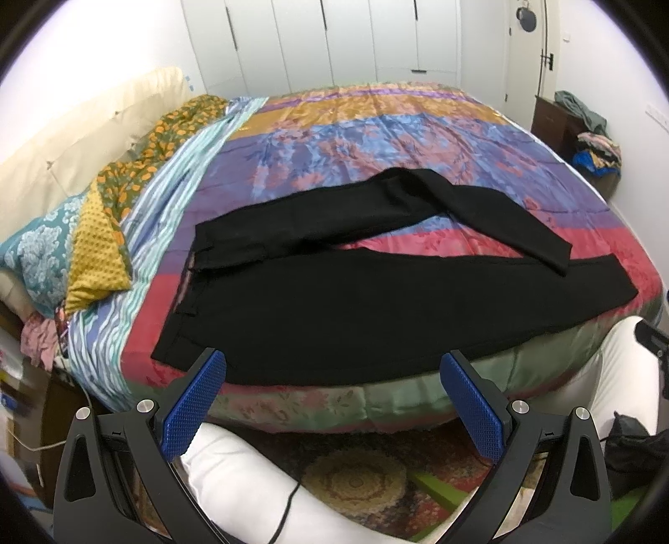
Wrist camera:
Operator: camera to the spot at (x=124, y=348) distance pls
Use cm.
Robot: 32.2 cm
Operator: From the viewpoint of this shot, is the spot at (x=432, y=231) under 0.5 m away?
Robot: Yep
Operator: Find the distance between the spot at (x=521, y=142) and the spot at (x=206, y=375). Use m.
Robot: 0.991 m
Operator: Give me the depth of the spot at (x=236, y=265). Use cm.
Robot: 41.0 cm
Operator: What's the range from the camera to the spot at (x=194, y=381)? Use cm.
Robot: 7.8 cm
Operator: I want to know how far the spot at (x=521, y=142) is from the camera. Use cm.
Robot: 60.4 cm
